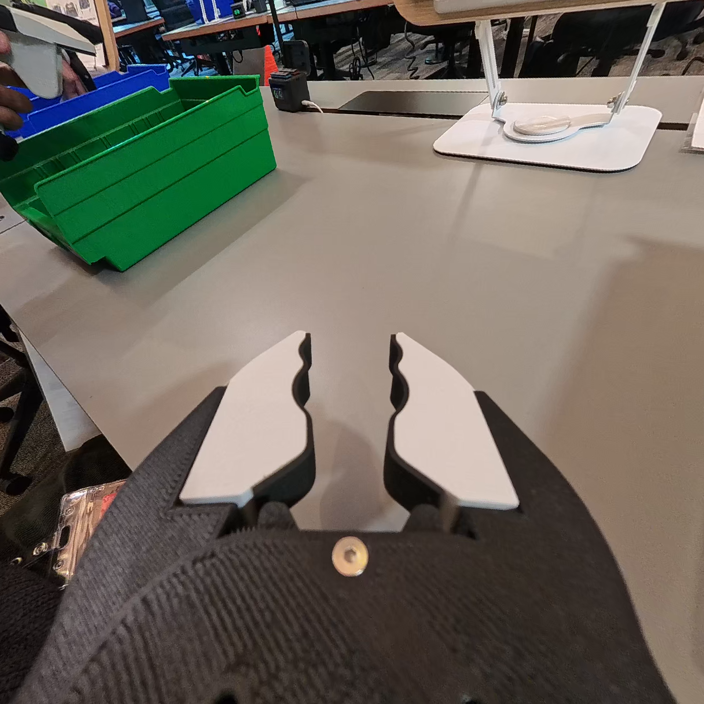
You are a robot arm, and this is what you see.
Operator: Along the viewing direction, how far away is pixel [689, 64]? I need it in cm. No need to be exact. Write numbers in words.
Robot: two hundred four centimetres
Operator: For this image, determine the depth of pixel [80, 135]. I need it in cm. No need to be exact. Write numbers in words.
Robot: forty centimetres
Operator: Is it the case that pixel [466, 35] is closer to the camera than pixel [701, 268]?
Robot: no
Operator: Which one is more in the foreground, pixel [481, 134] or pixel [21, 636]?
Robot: pixel [21, 636]
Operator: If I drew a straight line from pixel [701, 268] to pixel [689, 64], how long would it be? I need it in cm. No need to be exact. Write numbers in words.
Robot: three hundred thirty-eight centimetres
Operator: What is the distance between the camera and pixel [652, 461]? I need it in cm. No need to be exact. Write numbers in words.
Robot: fifteen centimetres
